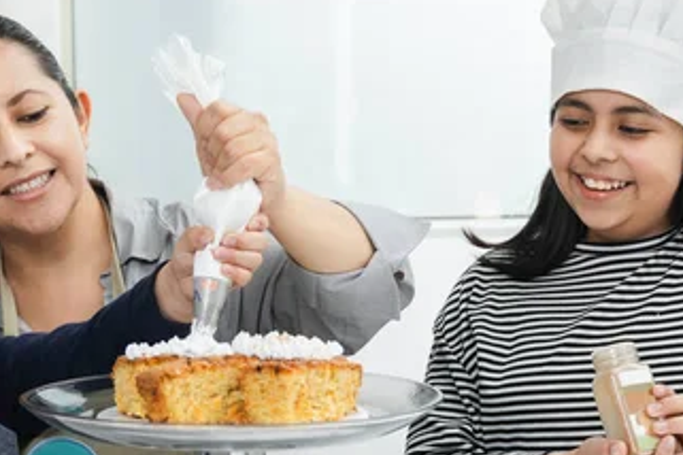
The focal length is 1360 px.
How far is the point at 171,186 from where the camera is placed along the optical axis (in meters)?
2.61

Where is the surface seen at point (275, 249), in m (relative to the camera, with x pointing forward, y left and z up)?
(1.50, 0.07, -0.02)

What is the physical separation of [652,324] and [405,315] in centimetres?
131

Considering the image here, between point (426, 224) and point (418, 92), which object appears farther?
point (418, 92)

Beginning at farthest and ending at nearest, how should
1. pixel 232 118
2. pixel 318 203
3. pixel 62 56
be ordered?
pixel 62 56 → pixel 318 203 → pixel 232 118

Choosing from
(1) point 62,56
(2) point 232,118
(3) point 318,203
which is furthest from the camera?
(1) point 62,56

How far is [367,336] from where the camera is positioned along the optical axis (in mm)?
1446

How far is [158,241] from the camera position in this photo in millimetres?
1626

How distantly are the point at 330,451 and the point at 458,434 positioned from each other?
128 cm

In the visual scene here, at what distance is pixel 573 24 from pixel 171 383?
0.73m

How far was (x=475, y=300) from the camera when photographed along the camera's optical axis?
153cm

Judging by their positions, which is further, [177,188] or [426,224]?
[177,188]

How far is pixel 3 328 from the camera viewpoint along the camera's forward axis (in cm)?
155

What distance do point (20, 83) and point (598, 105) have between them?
25.6 inches

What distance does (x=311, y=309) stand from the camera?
1.43 m

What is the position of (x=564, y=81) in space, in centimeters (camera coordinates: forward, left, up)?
(146, -24, 16)

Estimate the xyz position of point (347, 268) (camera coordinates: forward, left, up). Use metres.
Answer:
(1.40, -0.01, -0.04)

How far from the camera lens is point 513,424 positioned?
4.79 feet

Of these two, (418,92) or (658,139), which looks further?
(418,92)

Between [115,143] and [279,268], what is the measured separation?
1.17m

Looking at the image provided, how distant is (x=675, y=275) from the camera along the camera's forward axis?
4.81 ft

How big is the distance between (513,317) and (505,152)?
1.39m

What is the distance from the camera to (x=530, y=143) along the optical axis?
9.45 ft
